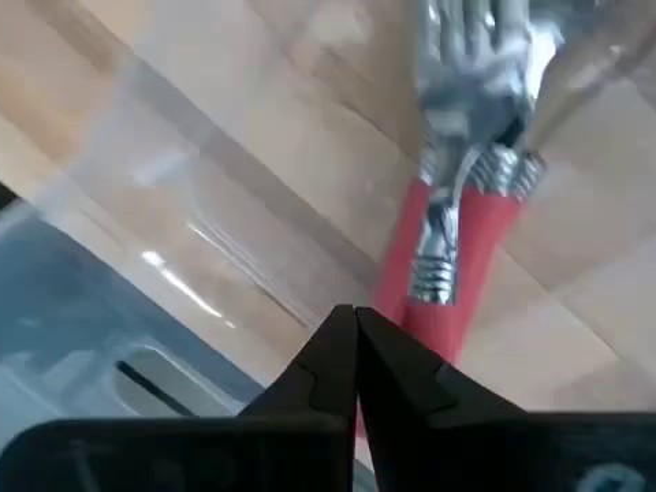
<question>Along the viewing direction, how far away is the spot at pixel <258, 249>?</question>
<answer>The camera is 0.171m from the spot at pixel <258, 249>.</answer>
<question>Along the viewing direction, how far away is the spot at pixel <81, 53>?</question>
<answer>The camera is 0.148m from the spot at pixel <81, 53>.</answer>
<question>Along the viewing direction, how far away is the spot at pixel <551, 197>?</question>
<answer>The camera is 0.132m from the spot at pixel <551, 197>.</answer>
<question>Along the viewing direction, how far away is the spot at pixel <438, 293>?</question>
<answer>The camera is 0.116m from the spot at pixel <438, 293>.</answer>
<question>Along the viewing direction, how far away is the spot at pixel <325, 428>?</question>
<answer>The camera is 0.035m from the spot at pixel <325, 428>.</answer>
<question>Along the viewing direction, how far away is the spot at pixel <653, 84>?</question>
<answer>The camera is 0.111m from the spot at pixel <653, 84>.</answer>
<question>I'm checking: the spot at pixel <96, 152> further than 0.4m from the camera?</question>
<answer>Nope.</answer>
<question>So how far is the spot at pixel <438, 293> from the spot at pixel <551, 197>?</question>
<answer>Looks like 0.048m.</answer>
